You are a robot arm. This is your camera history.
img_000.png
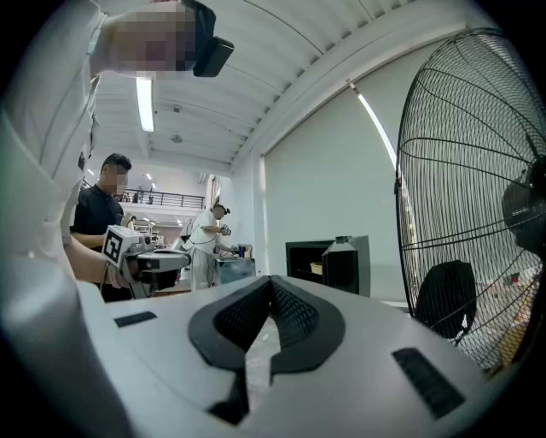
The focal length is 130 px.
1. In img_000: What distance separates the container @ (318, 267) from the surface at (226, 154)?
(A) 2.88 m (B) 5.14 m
A
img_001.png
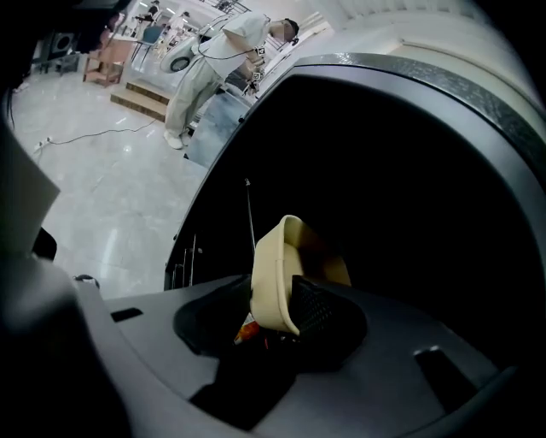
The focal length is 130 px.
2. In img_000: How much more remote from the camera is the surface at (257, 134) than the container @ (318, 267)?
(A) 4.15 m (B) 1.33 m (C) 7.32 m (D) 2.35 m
B
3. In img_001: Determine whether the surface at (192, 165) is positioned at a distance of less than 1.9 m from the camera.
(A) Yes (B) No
A
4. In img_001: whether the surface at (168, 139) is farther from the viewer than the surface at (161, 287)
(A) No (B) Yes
B
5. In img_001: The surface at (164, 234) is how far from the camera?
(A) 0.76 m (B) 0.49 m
A
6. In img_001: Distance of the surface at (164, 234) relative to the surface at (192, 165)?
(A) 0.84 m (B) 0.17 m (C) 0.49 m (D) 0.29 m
A
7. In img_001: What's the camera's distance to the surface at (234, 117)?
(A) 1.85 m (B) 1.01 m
B
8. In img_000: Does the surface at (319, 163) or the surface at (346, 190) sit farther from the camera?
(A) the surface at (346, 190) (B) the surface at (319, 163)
B
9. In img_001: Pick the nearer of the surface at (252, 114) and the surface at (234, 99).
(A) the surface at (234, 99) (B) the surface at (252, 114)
B
